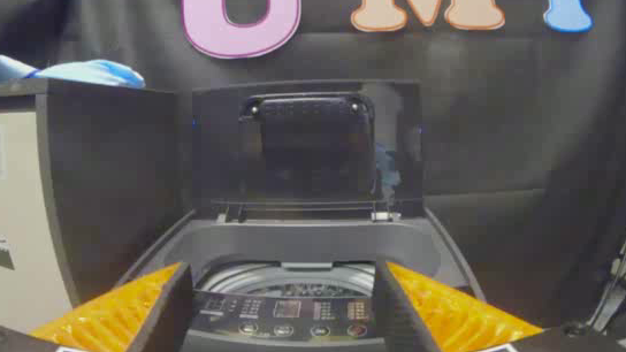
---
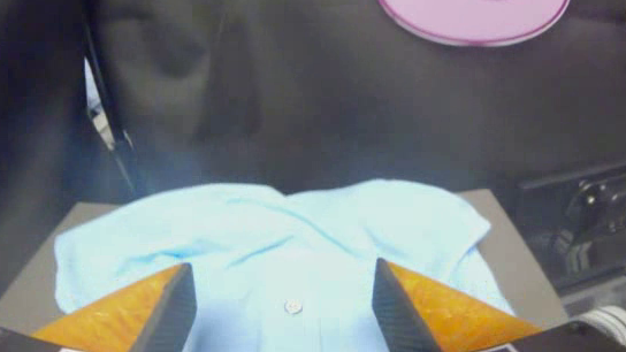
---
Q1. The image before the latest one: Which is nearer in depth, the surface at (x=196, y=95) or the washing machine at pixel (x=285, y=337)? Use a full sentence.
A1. Between the surface at (x=196, y=95) and the washing machine at pixel (x=285, y=337), the one that comes first in depth is the washing machine at pixel (x=285, y=337).

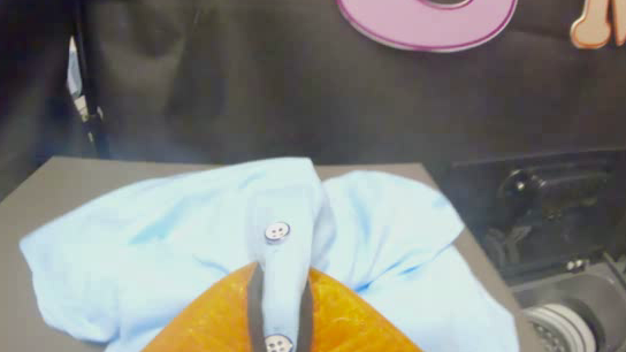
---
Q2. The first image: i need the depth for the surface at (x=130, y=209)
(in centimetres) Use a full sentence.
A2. The z-distance from the camera to the surface at (x=130, y=209) is 48.3 cm.

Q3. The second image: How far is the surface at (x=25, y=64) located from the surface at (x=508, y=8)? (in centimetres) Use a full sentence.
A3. The direct distance between the surface at (x=25, y=64) and the surface at (x=508, y=8) works out to 67.3 cm.

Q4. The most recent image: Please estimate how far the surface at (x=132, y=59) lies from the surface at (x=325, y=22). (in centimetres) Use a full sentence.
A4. From the surface at (x=132, y=59) to the surface at (x=325, y=22) it is 29.2 cm.

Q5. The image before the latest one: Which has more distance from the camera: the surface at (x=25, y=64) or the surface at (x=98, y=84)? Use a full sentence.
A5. Between the surface at (x=98, y=84) and the surface at (x=25, y=64), the object deeper in the scene is the surface at (x=98, y=84).

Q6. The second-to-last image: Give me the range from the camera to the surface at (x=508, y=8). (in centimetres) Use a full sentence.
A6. The camera's distance to the surface at (x=508, y=8) comes out to 44.5 cm.

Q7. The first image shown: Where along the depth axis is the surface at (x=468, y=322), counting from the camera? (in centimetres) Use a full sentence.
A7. The estimated depth of the surface at (x=468, y=322) from the camera is 10.4 cm.

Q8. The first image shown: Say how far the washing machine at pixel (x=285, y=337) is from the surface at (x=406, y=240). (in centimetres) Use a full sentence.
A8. The straight-line distance between the washing machine at pixel (x=285, y=337) and the surface at (x=406, y=240) is 32.2 cm.

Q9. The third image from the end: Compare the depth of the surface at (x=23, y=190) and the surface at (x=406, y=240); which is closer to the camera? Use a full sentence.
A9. Of the surface at (x=23, y=190) and the surface at (x=406, y=240), the camera is closer to the surface at (x=23, y=190).

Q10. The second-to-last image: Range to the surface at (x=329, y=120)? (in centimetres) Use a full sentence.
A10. The picture puts the surface at (x=329, y=120) at a depth of 57.7 cm.

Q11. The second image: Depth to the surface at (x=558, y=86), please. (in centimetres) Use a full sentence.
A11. The depth of the surface at (x=558, y=86) is 52.4 cm.

